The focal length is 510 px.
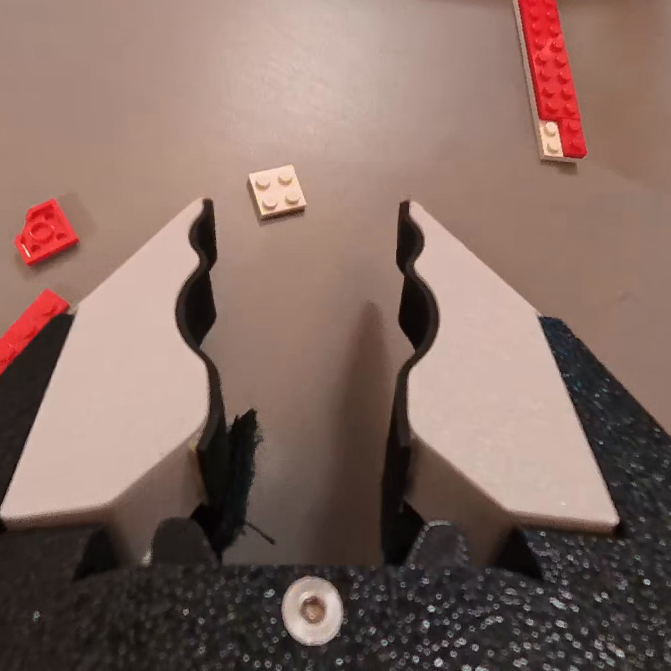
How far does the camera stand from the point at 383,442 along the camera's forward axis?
16.2 cm

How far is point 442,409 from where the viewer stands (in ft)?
0.258

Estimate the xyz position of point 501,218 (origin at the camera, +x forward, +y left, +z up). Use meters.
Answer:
(0.188, -0.061, 0.045)

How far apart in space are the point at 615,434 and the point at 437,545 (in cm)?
3.2

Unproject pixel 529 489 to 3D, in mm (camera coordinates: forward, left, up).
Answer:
(70, -24, -18)

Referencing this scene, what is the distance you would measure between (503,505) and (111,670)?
0.045 m

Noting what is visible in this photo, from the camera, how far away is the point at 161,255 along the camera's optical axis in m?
0.105

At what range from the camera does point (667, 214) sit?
0.204 meters

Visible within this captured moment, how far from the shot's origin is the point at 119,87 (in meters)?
0.165

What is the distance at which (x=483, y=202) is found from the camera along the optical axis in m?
0.188

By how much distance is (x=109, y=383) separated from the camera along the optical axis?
0.079 meters

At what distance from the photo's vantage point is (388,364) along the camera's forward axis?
167 mm

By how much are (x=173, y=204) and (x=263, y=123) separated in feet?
0.150

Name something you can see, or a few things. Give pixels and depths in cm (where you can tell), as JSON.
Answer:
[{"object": "small cream square plate", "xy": [276, 190], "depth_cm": 16.8}, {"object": "narrow red plate", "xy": [15, 339]}]
